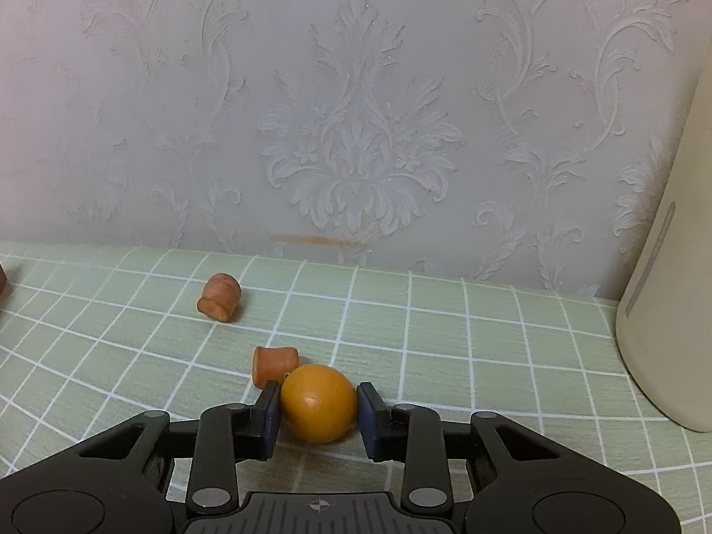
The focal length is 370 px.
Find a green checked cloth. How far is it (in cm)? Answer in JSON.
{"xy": [93, 336], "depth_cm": 21.6}
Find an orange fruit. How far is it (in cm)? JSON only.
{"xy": [318, 398], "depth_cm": 12.9}
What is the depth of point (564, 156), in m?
0.195
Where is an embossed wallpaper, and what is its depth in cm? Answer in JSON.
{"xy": [481, 119], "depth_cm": 19.9}
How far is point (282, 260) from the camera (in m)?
0.269
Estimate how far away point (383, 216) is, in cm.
26.0
